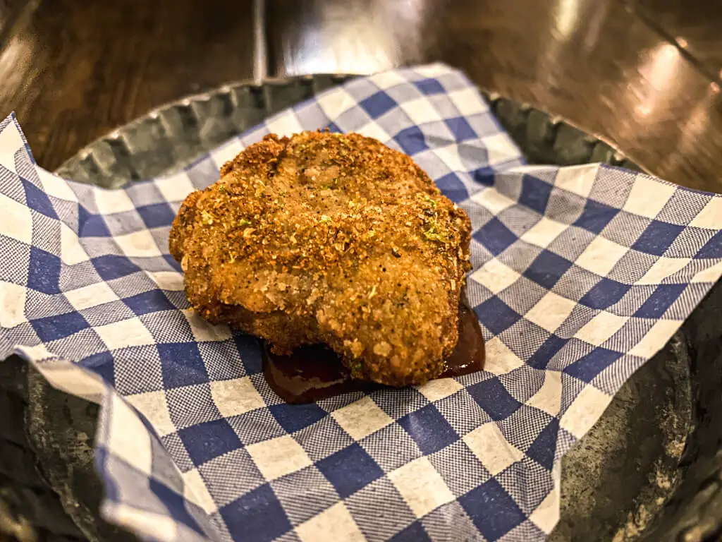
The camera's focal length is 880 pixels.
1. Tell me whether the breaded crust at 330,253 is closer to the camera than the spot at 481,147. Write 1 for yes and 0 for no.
1
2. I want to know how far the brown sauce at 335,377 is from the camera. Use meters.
0.263 meters
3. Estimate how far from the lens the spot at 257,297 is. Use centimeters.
25.6 centimeters
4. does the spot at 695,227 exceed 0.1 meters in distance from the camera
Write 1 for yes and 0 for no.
1
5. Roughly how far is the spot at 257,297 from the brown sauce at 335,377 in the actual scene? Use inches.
1.3 inches
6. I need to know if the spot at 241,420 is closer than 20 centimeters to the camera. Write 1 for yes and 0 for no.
0
